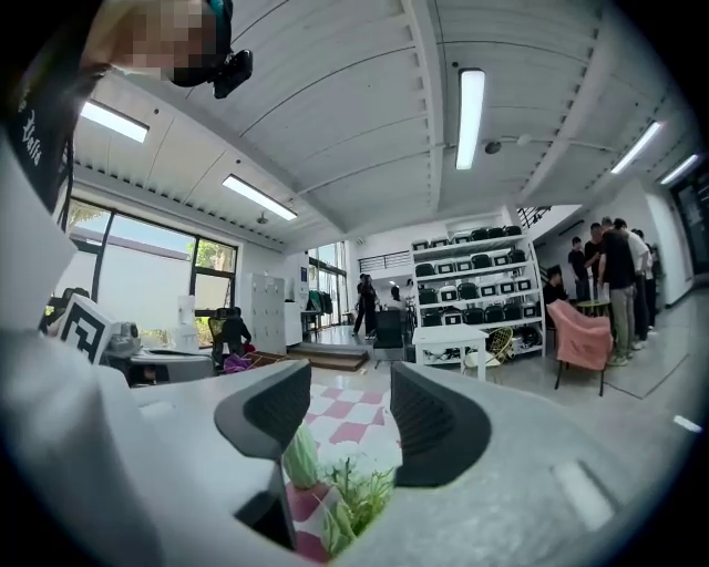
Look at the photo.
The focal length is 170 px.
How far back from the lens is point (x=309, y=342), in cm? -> roughly 376.6 cm
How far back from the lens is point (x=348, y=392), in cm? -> roughly 49.3 cm
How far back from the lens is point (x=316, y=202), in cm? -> roughly 261.5 cm
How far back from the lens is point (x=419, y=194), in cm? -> roughly 263.0 cm
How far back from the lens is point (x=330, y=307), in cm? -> roughly 538.0 cm
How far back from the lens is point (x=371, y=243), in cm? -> roughly 577.8 cm
